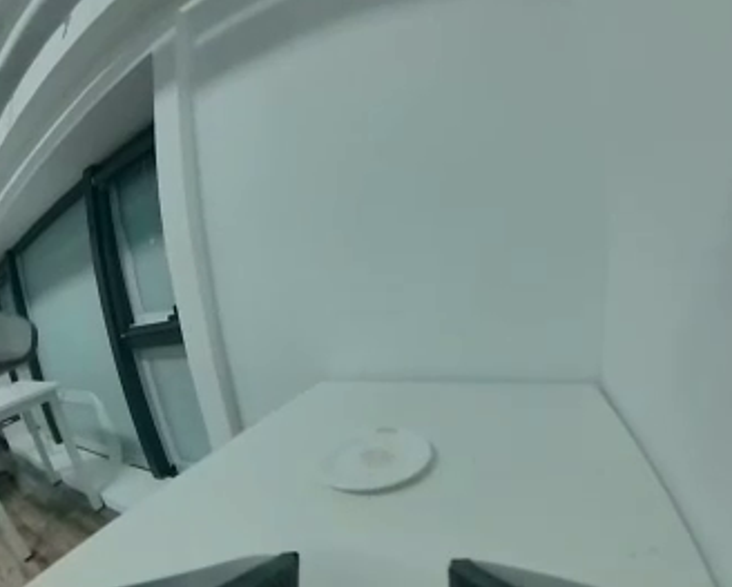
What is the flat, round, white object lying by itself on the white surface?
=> It looks like a white plate.
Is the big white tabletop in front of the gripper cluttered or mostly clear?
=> Mostly clear
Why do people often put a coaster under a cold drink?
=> A coaster catches the moisture that forms on the glass, so it doesn't leave a mark on the table.
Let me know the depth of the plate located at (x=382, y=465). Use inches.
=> 14.5 in
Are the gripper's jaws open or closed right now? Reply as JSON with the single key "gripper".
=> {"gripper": "open"}
